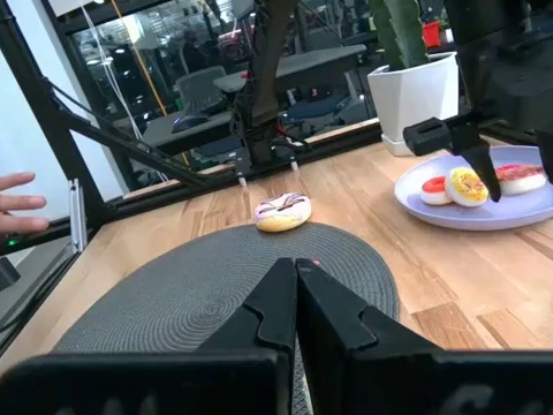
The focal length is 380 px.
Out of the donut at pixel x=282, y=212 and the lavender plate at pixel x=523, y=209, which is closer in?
lavender plate
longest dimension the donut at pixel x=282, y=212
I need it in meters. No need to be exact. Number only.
0.08
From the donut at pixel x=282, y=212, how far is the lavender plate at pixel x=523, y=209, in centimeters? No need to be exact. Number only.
27
